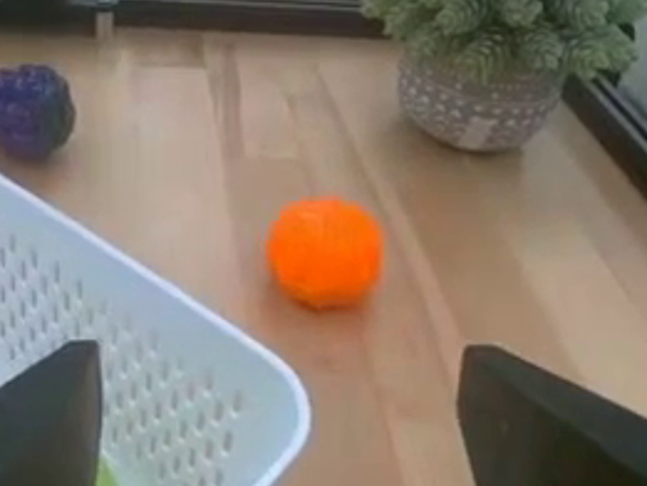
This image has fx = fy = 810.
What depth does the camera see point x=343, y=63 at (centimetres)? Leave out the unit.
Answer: 57
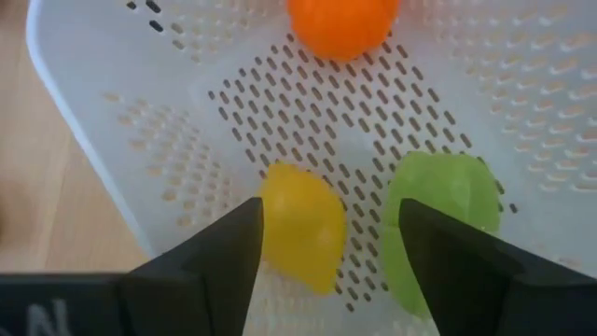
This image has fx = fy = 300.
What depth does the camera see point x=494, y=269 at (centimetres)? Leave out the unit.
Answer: 6
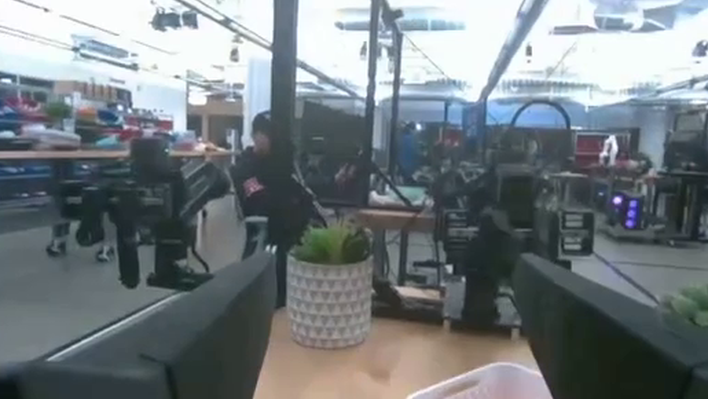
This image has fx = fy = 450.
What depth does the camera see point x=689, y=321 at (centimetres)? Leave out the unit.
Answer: 52
